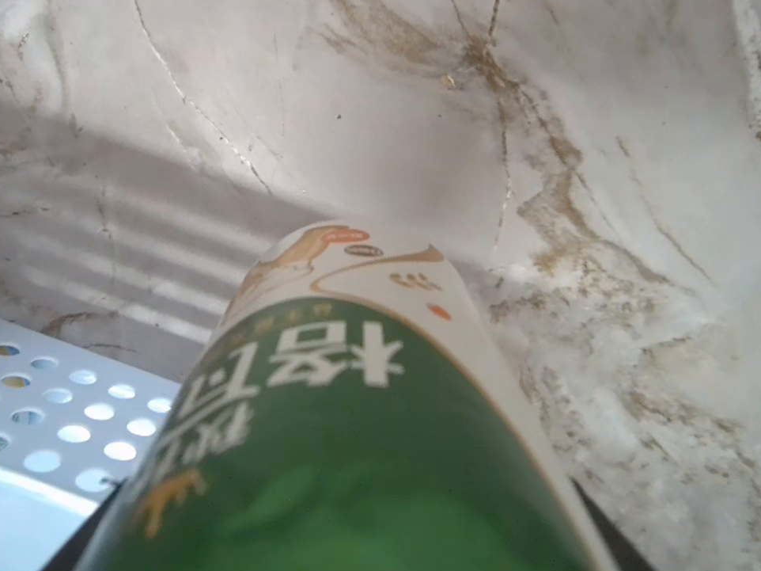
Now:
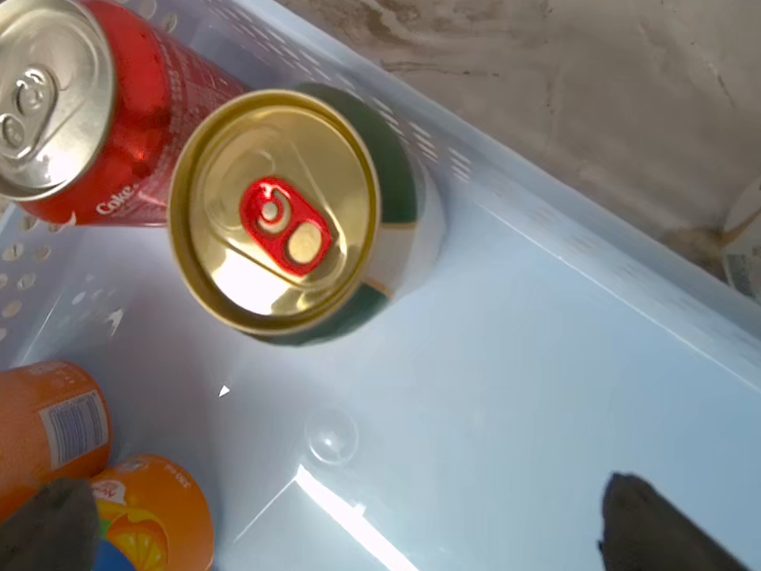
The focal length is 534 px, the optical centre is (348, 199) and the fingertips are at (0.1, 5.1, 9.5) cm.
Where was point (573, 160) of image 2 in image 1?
[143, 279]
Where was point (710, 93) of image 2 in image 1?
[248, 185]
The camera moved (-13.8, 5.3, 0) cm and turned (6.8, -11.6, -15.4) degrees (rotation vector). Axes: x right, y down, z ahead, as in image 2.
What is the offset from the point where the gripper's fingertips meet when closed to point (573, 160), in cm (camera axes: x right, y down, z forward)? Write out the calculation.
Same point in image 1: (143, 279)
Lens distortion: small
With the camera's turn undone = (143, 279) rotated by (-6.8, 11.6, 15.4) degrees = (235, 296)
Parallax in x = 235 - 573 = -338 px
Pixels from centre = 235 - 348 = -113 px
Depth = (focal length * move right - pixels from centre * move ahead) / parallax = (534 * (-13.8) - (-113) * 0) / (-338) = (-7369.2 - 0) / (-338) = -7369.2 / (-338) = 21.8 cm
Right of the camera = (x - centre x) * depth / focal length = (573 - 348) * 21.8 / 534 = 9.2 cm
Down from the camera = (y - centre y) * depth / focal length = (160 - 199) * 21.8 / 534 = -1.6 cm
Offset = (right, down, depth) - fingertips = (9.2, -1.6, 21.8) - (0.1, 5.1, 9.5) = (9.1, -6.7, 12.3) cm
Between the fingers? no
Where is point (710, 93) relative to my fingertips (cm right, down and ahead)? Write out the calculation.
Same point in image 1: (248, 185)
Lens distortion: small
With the camera's turn undone = (248, 185) rotated by (-6.8, 11.6, 15.4) degrees = (355, 236)
Parallax in x = 355 - 710 = -355 px
Pixels from centre = 355 - 348 = 7 px
Depth = (focal length * move right - pixels from centre * move ahead) / parallax = (534 * (-13.8) - 7 * 0) / (-355) = (-7369.2 - 0) / (-355) = -7369.2 / (-355) = 20.8 cm
Right of the camera: about 14.1 cm
Down from the camera: about -3.9 cm
Offset = (right, down, depth) - fingertips = (14.1, -3.9, 20.8) - (0.1, 5.1, 9.5) = (14.0, -9.0, 11.3) cm
Between the fingers? no
